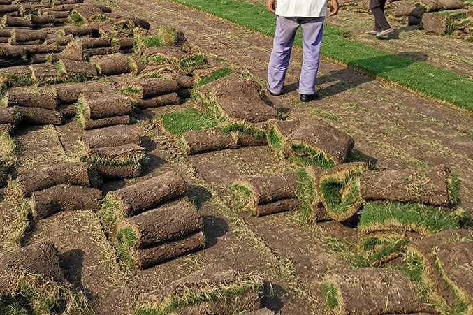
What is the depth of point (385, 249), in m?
3.86
